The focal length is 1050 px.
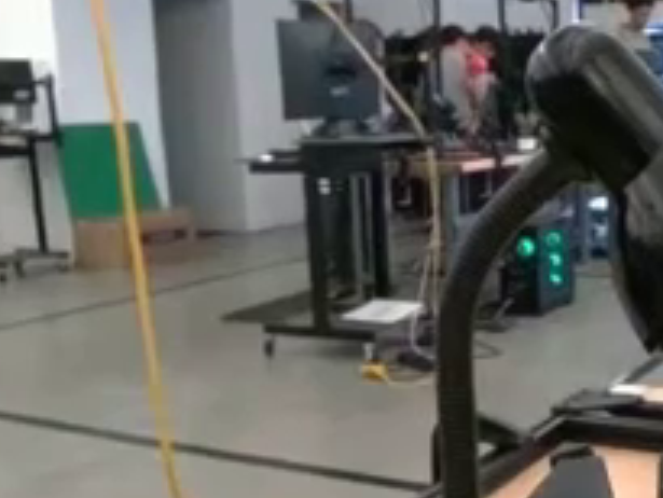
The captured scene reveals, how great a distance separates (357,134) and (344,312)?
79.3 centimetres

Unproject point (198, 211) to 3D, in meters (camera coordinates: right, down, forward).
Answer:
(-0.770, -0.219, 6.688)

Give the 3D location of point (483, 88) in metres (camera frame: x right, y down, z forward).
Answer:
(0.712, -0.735, 4.823)

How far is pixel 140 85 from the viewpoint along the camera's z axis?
6464 mm

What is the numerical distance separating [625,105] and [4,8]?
6206mm

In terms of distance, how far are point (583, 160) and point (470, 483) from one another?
0.18 m

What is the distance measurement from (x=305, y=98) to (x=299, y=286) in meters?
1.36

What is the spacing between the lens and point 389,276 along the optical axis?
4.88 m

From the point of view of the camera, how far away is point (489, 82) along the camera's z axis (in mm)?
4830

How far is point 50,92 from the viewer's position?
6.25 m

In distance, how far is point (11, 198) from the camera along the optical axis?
650.1 cm

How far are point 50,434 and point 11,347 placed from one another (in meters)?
1.43

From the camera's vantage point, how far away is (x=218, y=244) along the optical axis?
684.7cm

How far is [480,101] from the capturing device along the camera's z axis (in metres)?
4.82

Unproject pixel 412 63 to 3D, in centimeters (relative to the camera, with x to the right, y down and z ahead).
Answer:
(38.8, -84.6, 485.2)

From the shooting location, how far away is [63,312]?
224.41 inches

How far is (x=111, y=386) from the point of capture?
172.55 inches
